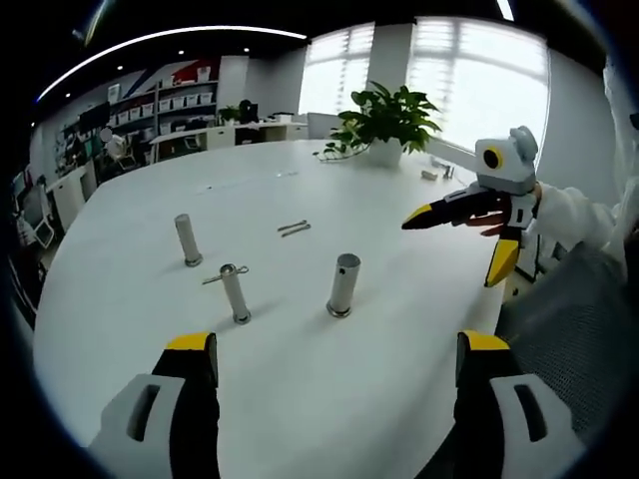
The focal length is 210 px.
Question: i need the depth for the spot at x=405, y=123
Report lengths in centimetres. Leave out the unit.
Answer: 70.2

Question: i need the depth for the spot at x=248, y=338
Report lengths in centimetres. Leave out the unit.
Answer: 16.7

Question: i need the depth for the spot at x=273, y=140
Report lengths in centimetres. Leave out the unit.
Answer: 314.7

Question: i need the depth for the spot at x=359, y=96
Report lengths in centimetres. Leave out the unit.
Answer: 70.9

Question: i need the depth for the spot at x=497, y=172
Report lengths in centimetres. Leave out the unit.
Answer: 17.7

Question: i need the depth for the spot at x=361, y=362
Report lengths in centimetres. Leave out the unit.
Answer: 16.3

